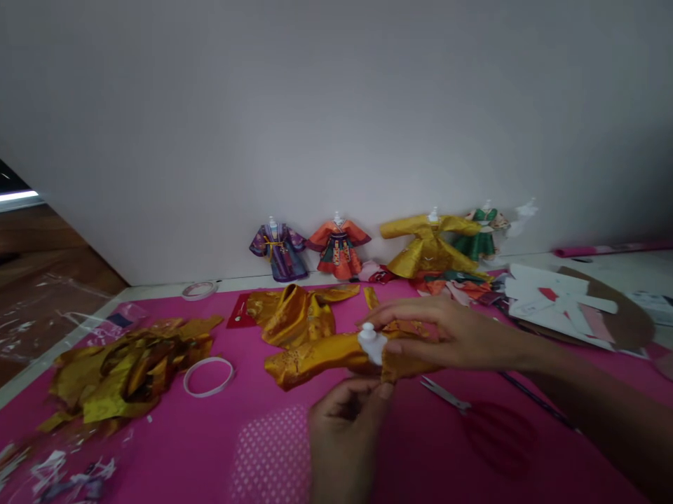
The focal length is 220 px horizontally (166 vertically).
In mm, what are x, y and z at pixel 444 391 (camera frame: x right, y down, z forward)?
(171, 295, 348)

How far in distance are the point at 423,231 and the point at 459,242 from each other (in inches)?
7.38

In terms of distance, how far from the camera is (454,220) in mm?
567

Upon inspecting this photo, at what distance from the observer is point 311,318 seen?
45.8cm

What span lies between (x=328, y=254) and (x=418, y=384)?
42.2 cm

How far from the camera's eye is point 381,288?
597 mm

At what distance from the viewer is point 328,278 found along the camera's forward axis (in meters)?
0.68

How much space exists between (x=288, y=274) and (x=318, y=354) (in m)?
0.45

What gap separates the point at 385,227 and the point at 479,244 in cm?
28.3

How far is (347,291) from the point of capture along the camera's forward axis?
58.2 centimetres

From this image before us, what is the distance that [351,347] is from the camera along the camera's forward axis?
203 millimetres

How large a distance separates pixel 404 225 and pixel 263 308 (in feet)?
1.51

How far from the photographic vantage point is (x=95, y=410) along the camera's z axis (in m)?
0.31

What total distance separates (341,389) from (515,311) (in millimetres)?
467

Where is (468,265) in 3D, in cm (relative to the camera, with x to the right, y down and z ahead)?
(33.6, 4.8, 57.4)

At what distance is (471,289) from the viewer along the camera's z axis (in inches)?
21.45

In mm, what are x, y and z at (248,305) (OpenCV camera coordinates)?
(-232, 186, 562)

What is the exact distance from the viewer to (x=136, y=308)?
530 millimetres
